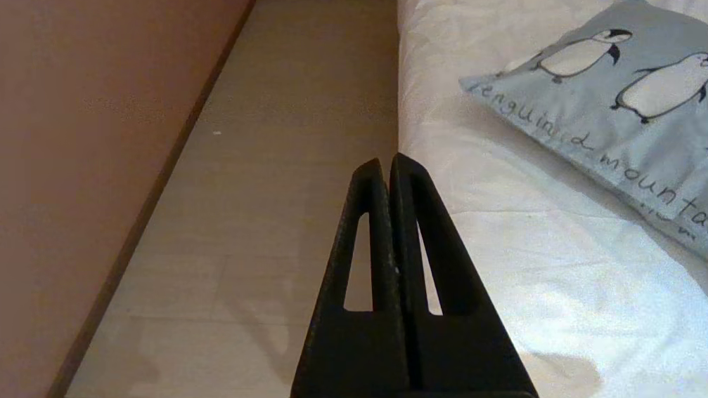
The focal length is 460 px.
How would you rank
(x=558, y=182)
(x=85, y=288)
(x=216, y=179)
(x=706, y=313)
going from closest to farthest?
(x=706, y=313)
(x=558, y=182)
(x=85, y=288)
(x=216, y=179)

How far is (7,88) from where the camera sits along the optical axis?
0.800 metres

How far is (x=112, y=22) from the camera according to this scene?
111.2 cm

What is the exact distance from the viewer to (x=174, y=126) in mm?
1478

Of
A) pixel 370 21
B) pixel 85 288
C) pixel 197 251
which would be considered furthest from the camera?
pixel 370 21

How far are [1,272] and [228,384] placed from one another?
0.499 metres

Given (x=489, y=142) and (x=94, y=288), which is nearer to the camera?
(x=489, y=142)

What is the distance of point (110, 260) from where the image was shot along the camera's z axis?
1.155m

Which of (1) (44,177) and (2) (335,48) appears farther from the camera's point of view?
(2) (335,48)

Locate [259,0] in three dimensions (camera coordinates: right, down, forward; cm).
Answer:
(-48.6, -102.4, 232.5)

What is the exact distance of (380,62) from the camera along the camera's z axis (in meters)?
1.896

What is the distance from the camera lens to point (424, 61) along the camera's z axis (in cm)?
86.2

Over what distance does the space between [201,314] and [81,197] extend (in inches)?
15.44

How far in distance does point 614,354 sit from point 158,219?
1.210 m

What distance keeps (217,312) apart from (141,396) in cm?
24.2

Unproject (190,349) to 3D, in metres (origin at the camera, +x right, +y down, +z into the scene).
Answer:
(-0.384, 0.354, 1.068)

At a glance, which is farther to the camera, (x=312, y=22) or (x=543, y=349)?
(x=312, y=22)

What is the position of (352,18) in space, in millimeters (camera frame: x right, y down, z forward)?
(-5, -866, 2178)

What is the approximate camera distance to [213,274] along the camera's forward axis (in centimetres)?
120.7

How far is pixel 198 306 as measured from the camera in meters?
1.146

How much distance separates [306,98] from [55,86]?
93.7cm

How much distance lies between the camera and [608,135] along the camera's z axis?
0.548 metres

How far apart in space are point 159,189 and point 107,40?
1.526ft
